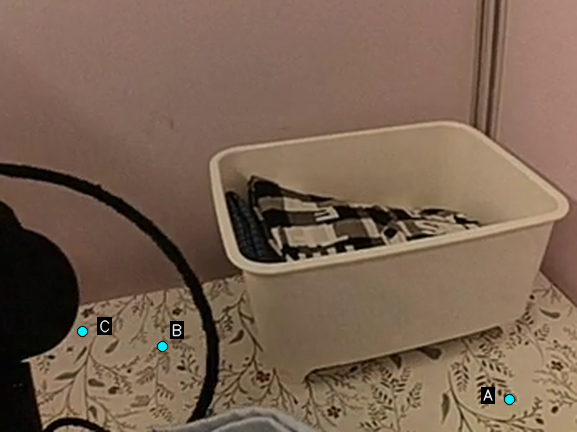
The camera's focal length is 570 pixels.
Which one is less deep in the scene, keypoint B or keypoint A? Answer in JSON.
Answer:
{"result": "keypoint A"}
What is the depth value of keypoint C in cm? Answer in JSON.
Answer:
{"result_cm": 66.9}
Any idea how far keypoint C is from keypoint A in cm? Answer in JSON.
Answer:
{"result_cm": 50.3}
